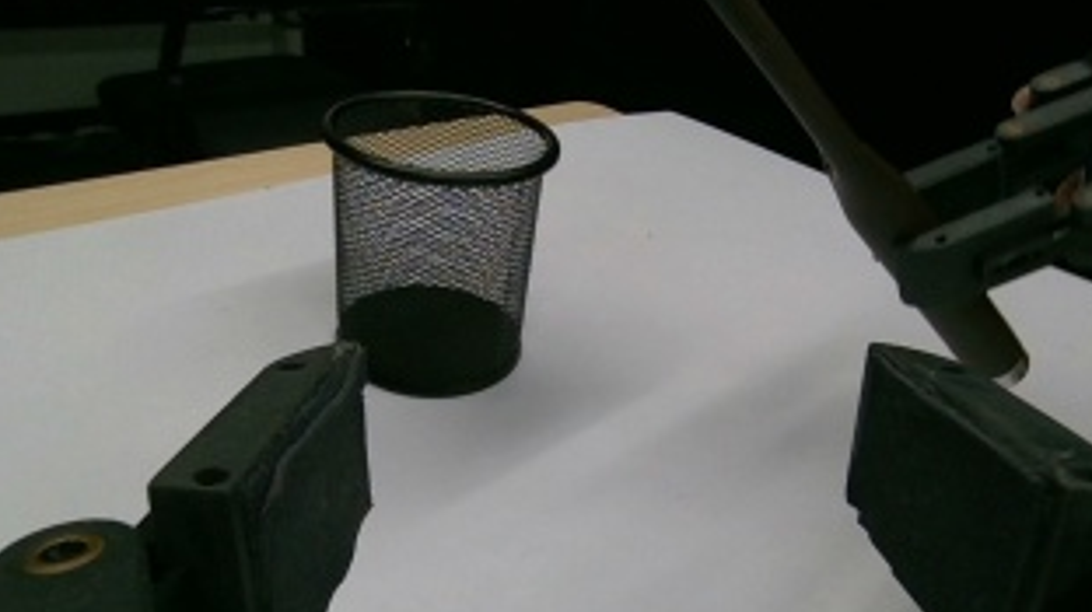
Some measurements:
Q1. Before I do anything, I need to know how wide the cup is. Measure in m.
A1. 0.08 meters

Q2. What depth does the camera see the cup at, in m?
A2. 0.28 meters

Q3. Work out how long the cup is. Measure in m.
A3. 0.13 meters

